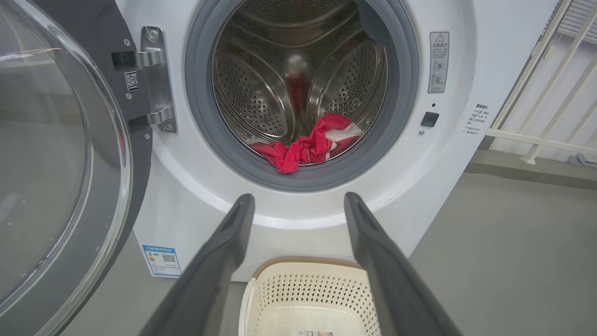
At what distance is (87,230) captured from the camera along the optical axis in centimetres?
21.9

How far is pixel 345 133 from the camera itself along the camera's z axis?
0.45 meters

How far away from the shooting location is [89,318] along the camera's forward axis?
431 mm

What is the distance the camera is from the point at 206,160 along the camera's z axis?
37.2 cm

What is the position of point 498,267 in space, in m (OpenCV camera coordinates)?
(0.630, 0.329, 0.686)

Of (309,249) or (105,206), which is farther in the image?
(309,249)

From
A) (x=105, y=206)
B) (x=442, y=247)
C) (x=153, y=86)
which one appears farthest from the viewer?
(x=442, y=247)

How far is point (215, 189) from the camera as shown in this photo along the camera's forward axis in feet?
1.32

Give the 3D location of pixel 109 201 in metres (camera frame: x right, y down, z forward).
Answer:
(-0.178, 0.037, 0.211)

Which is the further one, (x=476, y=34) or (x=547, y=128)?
(x=547, y=128)

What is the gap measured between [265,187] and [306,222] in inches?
4.27

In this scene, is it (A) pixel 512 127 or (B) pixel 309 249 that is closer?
(B) pixel 309 249

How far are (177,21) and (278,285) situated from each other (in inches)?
19.60

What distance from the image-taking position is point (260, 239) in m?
0.45

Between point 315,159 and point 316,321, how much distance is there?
1.148 ft

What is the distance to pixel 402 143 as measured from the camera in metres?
0.37

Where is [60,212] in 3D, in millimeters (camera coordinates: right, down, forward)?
(-231, 49, 212)

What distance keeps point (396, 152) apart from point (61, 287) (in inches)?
17.40

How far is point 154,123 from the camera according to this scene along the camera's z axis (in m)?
0.30

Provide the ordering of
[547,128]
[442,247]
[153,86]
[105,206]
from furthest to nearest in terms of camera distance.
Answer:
[547,128] > [442,247] > [153,86] > [105,206]

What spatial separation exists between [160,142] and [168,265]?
0.30 metres

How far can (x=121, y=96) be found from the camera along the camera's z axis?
24.1 centimetres

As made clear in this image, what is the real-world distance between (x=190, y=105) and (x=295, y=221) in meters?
0.27
